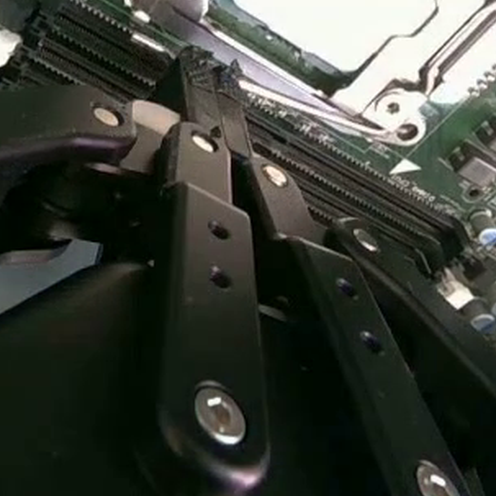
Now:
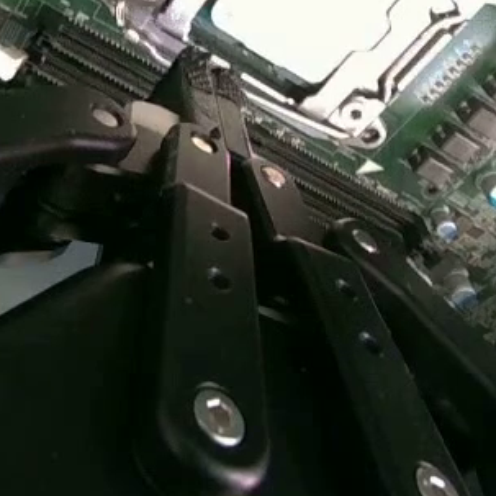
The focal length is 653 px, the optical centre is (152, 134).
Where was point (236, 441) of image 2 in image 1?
on the gripper
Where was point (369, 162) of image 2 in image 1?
[404, 161]
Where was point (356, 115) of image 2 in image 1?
[393, 109]
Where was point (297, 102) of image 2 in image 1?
[327, 94]
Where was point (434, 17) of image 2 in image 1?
out of view
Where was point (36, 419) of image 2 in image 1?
on the gripper
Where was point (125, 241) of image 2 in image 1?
on the gripper
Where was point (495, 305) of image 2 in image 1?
out of view
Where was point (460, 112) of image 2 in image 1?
out of view
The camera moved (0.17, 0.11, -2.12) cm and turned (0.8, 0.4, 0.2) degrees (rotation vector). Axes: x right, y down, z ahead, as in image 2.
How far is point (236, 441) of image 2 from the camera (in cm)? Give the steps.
Match in image 1: it moves with the camera, so can't triangulate
Estimated depth ≈ 6.1 cm
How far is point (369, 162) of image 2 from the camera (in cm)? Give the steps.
Match in image 1: (404, 161)
Lens distortion: small
With the camera's turn undone = (404, 161) rotated by (-0.8, -0.4, -0.2) degrees = (399, 169)
Disparity in x = 399 - 369 = 30 px
Pixels from centre = 399 - 152 = 247 px
Depth = (focal length × move right - pixels from centre × move ahead) / disparity = (653 × 0.17 - 247 × (-2.12)) / 30 = (111.01 - (-523.64)) / 30 = 634.65 / 30 = 21.2 cm
